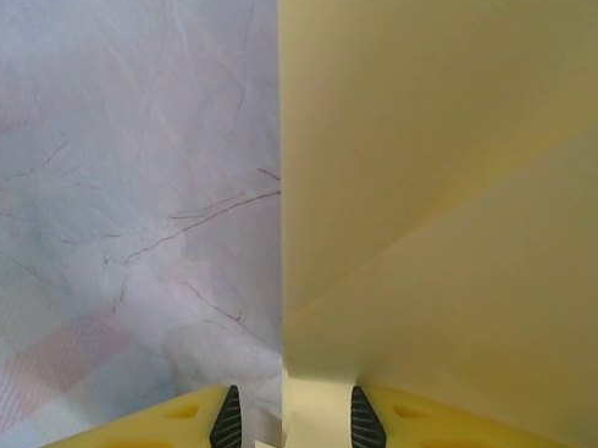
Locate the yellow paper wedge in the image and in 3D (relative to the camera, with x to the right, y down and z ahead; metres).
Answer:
(465, 178), at (0.022, -0.006, 0.062)

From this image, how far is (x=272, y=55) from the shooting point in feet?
0.237

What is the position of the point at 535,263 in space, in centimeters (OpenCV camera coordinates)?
(3.0, 0.5, 6.1)

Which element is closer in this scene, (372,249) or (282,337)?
(372,249)

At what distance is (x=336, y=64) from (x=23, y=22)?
0.085m

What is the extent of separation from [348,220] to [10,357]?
24.0 cm

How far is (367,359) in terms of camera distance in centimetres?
8.7

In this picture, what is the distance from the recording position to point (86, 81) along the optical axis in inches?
4.08

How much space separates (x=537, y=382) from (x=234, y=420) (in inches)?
1.90

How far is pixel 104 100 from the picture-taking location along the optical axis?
103 mm

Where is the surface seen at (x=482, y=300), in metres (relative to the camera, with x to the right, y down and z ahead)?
(0.026, 0.011, 0.068)

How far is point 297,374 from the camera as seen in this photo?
3.96 inches

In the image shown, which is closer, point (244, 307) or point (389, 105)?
point (389, 105)

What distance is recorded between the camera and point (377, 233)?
74mm

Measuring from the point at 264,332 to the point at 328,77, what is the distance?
5.7 centimetres

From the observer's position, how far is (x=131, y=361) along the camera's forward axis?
15.1cm

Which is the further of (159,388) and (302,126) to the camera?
(159,388)

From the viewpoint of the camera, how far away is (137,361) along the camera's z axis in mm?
149
